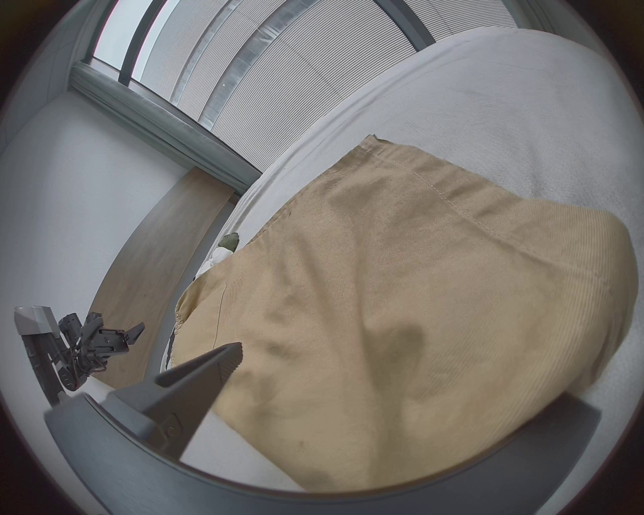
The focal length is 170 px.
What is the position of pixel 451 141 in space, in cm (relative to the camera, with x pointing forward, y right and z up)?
(9.2, 9.5, 8.5)

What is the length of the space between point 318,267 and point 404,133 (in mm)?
160

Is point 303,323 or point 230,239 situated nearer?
point 303,323

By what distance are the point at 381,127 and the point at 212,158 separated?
1301 millimetres

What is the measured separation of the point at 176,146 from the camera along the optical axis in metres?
0.884

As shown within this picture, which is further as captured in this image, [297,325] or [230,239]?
[230,239]

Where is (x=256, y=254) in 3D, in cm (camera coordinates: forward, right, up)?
(20.7, -8.0, 0.5)

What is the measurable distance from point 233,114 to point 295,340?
1417mm

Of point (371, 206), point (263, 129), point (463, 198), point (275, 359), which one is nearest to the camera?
point (463, 198)

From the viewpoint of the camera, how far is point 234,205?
130.1 cm

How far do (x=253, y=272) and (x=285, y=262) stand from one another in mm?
59

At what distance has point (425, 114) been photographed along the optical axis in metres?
0.132

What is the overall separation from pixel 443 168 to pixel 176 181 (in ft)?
5.141

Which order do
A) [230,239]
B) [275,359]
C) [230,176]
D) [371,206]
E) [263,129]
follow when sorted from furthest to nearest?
[230,176]
[263,129]
[230,239]
[371,206]
[275,359]

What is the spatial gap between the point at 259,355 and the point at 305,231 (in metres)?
0.105

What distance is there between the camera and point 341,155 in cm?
22.6

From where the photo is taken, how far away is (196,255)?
932 mm

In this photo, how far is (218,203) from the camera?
1129mm

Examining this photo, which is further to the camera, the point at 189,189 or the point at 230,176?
the point at 230,176

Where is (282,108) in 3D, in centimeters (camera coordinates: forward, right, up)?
(85.8, -24.3, 93.1)

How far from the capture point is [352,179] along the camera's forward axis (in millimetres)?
153

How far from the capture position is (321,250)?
0.406 ft

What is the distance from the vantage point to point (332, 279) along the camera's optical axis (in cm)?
10.3
